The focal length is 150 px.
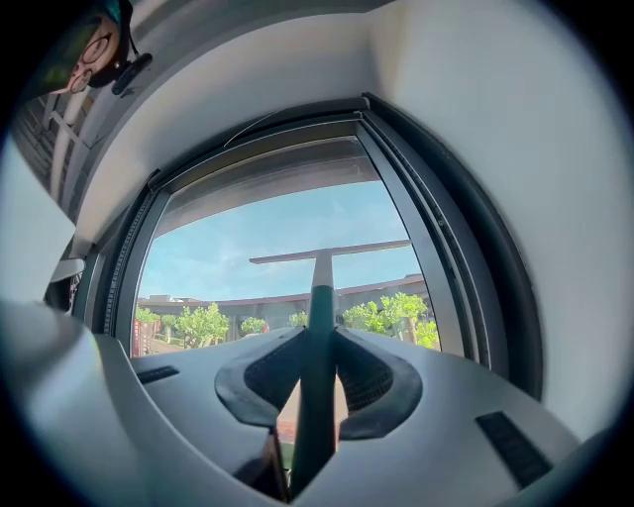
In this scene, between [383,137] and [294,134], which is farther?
[294,134]

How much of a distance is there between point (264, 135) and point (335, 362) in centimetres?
48.9

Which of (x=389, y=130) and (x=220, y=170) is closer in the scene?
(x=389, y=130)

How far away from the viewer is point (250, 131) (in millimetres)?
320

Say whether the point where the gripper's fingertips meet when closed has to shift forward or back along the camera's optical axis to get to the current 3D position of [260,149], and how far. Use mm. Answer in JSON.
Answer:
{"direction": "forward", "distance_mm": 285}

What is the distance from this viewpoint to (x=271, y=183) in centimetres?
44.7

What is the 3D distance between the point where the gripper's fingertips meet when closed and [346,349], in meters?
0.03

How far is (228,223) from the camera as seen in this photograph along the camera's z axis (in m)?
0.42

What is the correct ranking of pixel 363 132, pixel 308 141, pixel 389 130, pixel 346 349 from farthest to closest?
pixel 308 141 > pixel 363 132 > pixel 389 130 > pixel 346 349

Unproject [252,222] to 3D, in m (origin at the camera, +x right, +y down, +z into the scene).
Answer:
(-0.198, -0.096, 0.416)

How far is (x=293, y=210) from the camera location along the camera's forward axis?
40.9 centimetres

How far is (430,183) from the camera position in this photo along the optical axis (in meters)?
0.17

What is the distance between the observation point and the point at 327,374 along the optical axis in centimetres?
8.1

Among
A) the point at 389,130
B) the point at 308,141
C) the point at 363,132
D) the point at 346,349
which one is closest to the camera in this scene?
the point at 346,349

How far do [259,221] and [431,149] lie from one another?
431mm

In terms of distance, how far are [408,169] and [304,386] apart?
287mm

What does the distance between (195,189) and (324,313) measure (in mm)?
679

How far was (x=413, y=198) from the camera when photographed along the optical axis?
19.5cm

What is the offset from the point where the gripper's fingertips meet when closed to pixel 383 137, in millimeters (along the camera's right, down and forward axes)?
(136, -288, 132)

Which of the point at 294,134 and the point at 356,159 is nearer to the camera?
the point at 294,134

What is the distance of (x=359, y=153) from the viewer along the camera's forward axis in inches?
16.78

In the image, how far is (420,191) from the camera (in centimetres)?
17.6

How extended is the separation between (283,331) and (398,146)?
12.33 inches

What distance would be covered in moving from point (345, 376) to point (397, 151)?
1.018 feet

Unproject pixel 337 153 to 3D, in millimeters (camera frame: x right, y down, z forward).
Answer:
(61, -333, 438)

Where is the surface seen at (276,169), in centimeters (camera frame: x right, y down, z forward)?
(-14.3, -28.8, 45.7)

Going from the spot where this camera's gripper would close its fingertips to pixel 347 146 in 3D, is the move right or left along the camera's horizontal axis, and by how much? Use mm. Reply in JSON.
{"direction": "right", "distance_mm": 101}
